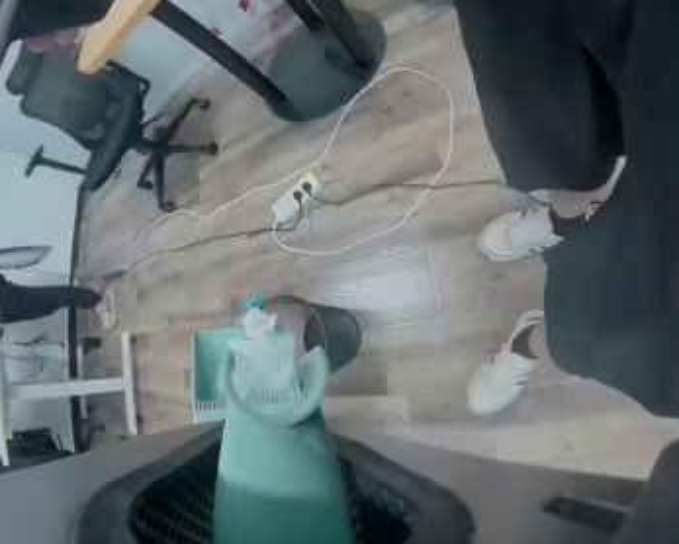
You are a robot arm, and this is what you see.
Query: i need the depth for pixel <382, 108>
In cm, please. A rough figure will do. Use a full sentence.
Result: Measured from the camera, pixel <382, 108> is 95 centimeters away.
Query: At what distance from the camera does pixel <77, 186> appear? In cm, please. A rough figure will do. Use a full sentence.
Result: Pixel <77, 186> lies at roughly 199 centimeters from the camera.
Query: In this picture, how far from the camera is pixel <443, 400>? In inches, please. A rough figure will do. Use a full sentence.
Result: The z-distance from the camera to pixel <443, 400> is 32 inches.
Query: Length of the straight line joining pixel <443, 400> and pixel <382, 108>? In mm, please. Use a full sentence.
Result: A straight line from pixel <443, 400> to pixel <382, 108> would be 924 millimeters long.
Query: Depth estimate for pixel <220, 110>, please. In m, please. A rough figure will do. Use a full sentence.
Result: The distance between the lens and pixel <220, 110> is 1.30 meters.
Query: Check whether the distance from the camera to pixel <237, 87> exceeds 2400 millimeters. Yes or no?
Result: no
